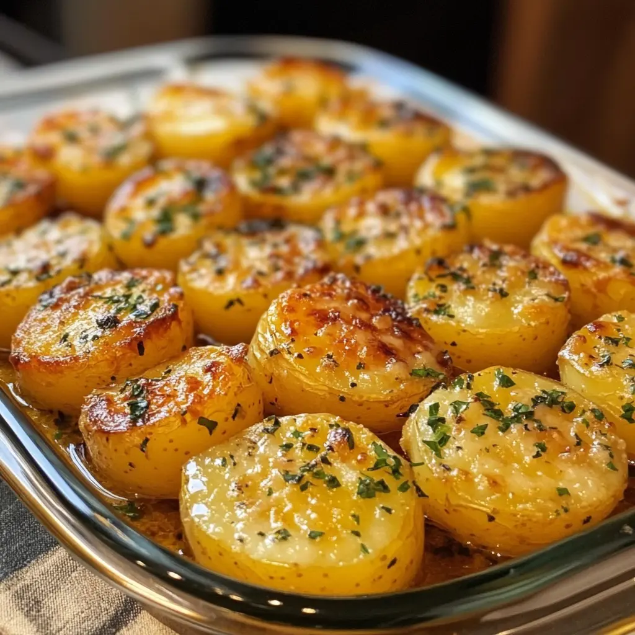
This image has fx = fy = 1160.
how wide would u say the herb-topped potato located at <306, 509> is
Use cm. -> 5.0 cm
